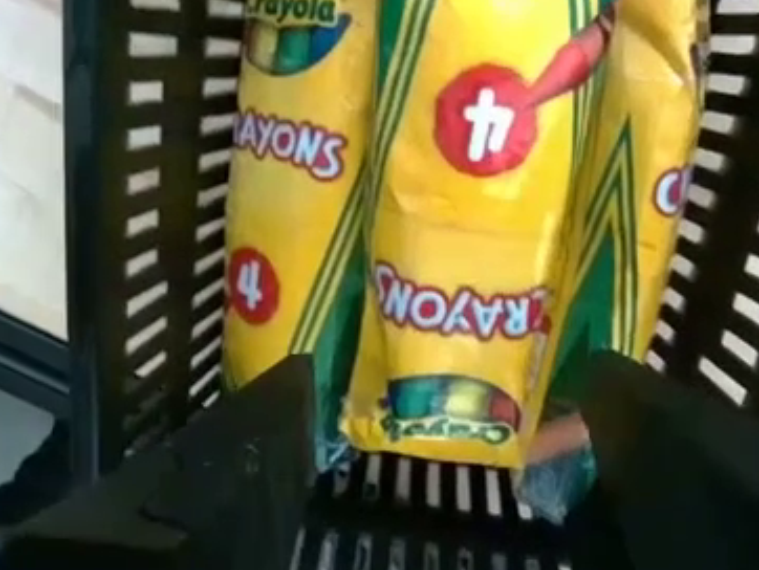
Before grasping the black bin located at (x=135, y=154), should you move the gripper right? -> nope
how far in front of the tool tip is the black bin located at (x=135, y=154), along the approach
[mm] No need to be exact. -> 18 mm
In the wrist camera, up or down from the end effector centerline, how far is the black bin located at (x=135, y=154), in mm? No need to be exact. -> up 35 mm
